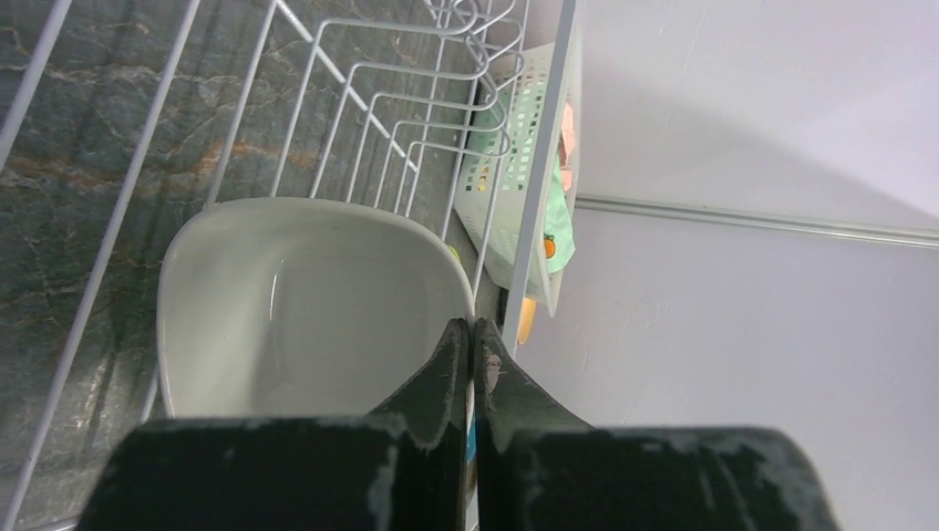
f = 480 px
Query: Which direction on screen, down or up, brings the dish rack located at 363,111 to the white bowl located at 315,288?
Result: down
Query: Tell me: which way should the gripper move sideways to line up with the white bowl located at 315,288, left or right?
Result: left
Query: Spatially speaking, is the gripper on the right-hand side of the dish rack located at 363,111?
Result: yes
